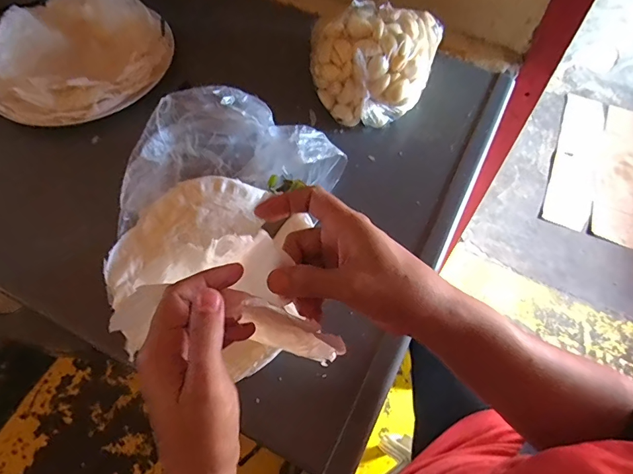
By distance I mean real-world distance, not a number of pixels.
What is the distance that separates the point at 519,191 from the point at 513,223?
149mm

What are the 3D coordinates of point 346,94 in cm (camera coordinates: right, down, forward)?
(3.6, -16.7, 49.5)

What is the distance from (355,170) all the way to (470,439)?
1.127ft

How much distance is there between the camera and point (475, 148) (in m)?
0.497

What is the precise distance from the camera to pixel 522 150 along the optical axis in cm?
152.7

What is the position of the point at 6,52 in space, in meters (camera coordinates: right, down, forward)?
(-0.387, -0.230, 0.529)

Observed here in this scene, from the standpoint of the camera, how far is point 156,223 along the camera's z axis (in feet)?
1.467

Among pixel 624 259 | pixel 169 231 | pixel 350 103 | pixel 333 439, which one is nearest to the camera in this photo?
pixel 333 439

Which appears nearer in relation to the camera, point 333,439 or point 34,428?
point 333,439

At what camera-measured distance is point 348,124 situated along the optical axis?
508 mm

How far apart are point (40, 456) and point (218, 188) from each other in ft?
3.473

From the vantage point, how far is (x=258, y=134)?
1.541 feet

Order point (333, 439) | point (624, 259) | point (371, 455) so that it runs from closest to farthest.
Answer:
point (333, 439) → point (371, 455) → point (624, 259)

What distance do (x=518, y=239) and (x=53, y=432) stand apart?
4.738ft

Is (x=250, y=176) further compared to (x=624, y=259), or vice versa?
(x=624, y=259)

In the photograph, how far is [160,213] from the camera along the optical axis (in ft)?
1.475

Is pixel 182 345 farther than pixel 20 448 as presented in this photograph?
No

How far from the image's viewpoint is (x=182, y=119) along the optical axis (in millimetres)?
474

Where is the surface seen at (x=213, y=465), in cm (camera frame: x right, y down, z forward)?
(-5.5, 12.3, 22.7)

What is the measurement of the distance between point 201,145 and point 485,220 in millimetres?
1119

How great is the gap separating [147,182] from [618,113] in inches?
72.01

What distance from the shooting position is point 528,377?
0.991ft

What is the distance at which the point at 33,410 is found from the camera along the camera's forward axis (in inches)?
44.39
